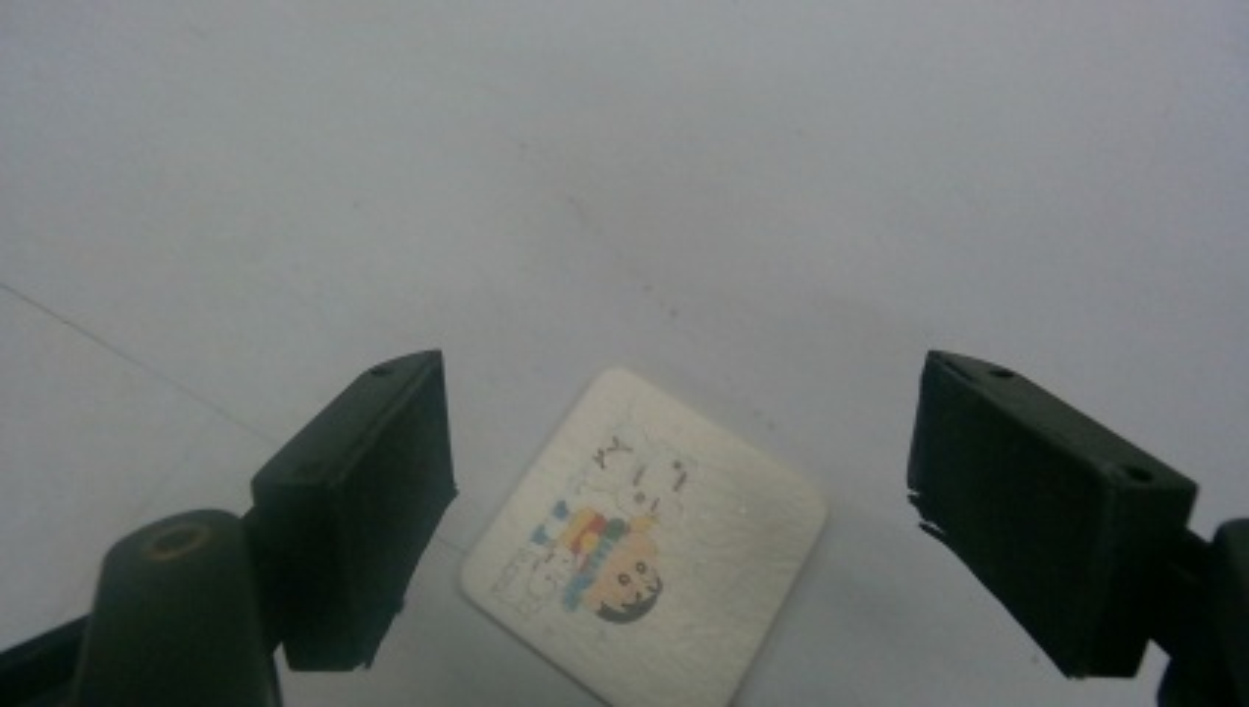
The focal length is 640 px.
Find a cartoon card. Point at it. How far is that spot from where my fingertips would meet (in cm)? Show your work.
Where the fingertips would meet: pixel (674, 390), depth: about 11.2 cm
Cartoon card: pixel (634, 561), depth: about 12.9 cm
Forward = object depth - fingertip depth = 12.9 - 11.2 = 1.7 cm
Right of the fingertips: about -0.7 cm
Down from the fingertips: about 3.5 cm
Straight-line distance = sqrt(forward^2 + right^2 + down^2) = sqrt(1.7^2 + (-0.7)^2 + 3.5^2) = 4.0 cm
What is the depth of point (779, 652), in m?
0.128
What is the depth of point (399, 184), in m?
0.168
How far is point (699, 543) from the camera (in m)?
0.130
